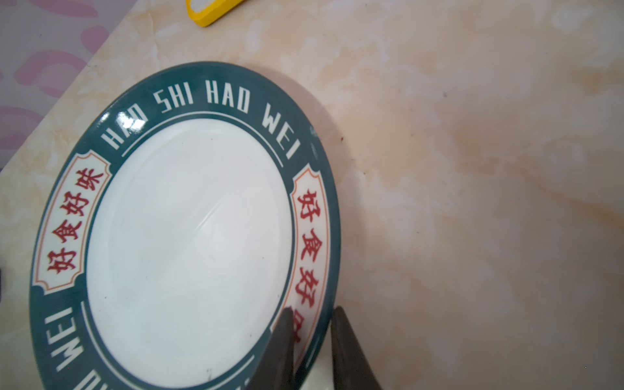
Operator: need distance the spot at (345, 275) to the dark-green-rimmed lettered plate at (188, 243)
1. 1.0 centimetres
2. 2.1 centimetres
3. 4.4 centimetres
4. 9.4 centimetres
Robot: 4
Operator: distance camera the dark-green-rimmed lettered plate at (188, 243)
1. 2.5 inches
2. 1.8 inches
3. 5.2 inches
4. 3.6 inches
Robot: 3
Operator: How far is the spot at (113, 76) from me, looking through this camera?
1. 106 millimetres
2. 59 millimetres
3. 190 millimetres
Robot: 3
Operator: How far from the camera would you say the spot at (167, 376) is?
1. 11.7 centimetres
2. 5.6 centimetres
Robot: 1
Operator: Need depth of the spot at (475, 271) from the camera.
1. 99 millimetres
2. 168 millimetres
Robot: 1
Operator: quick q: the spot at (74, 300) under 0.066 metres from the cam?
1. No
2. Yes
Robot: 1
